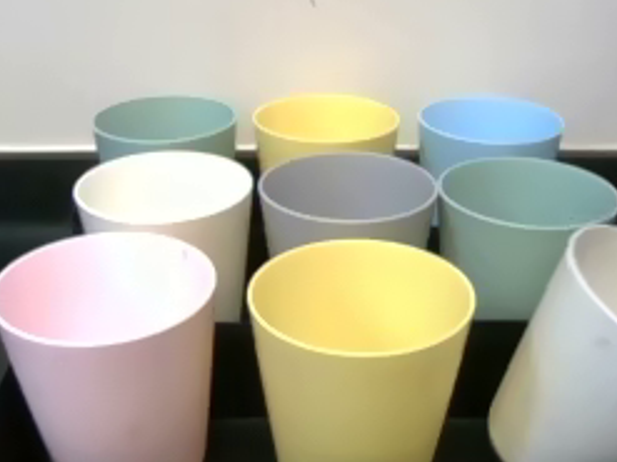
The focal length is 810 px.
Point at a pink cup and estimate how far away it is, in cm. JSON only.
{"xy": [98, 300], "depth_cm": 30.5}
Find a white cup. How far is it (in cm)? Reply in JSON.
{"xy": [610, 390], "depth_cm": 25.2}
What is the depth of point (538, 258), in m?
0.32
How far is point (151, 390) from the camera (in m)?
0.26
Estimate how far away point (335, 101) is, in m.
0.45
